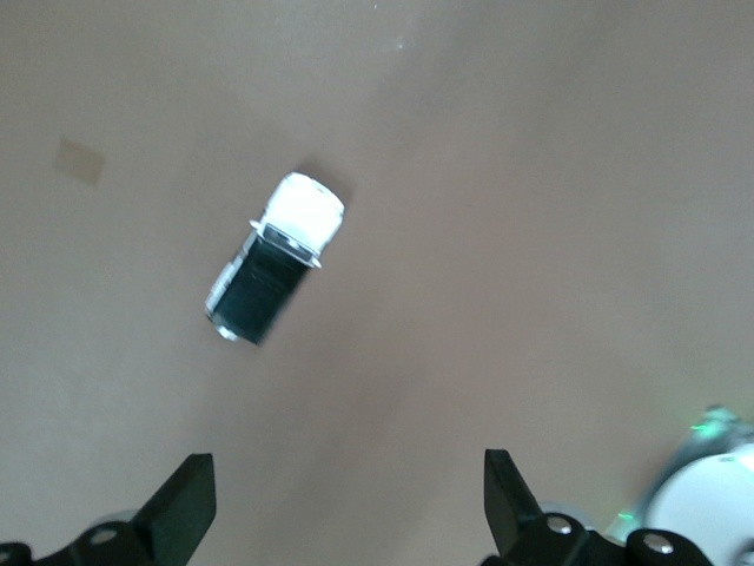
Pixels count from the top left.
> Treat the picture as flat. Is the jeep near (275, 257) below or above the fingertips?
above
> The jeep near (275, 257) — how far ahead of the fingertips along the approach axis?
0.173 m
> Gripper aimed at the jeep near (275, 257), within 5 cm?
no
